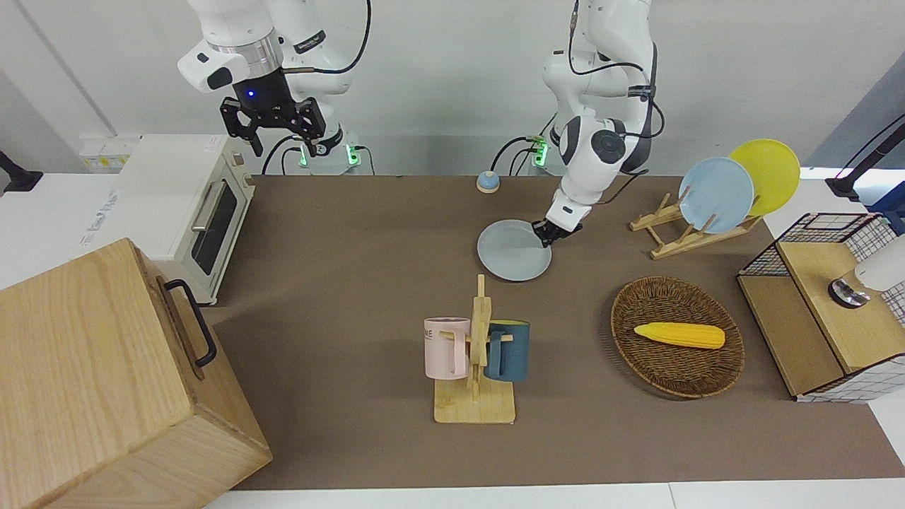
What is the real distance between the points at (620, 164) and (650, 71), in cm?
21.1
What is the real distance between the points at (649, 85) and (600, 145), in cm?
19.2
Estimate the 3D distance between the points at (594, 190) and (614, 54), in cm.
27.3
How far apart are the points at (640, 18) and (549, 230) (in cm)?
45.7
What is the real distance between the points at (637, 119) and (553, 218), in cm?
26.3
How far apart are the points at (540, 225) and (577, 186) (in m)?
0.17
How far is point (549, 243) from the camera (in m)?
1.09
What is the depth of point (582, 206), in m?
0.90
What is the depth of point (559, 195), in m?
0.91
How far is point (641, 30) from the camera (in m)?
0.82
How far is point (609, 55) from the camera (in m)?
0.87
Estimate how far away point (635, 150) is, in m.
0.88
